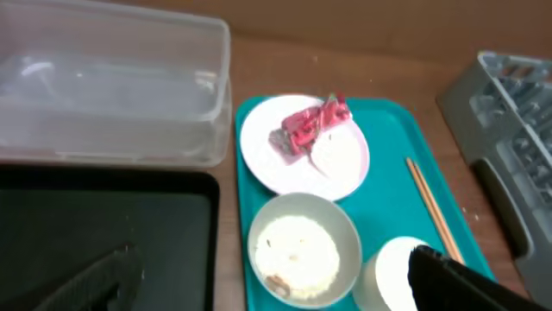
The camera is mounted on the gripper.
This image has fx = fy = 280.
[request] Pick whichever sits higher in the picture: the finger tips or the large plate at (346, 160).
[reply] The large plate at (346, 160).
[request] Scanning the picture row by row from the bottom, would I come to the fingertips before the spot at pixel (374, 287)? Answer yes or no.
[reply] No.
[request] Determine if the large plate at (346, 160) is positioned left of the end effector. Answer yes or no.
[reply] No.
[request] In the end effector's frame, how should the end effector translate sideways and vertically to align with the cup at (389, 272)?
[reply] Right by 103mm, then down by 133mm.
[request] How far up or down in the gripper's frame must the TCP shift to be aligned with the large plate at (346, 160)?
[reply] Down by 112mm.
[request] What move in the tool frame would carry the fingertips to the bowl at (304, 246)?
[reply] Right by 31mm, then down by 161mm, then forward by 172mm.
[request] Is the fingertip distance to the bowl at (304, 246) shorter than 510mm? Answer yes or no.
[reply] Yes.
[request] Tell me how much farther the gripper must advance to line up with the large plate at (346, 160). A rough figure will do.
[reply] 293mm.
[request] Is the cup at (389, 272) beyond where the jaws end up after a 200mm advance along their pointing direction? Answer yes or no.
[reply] No.
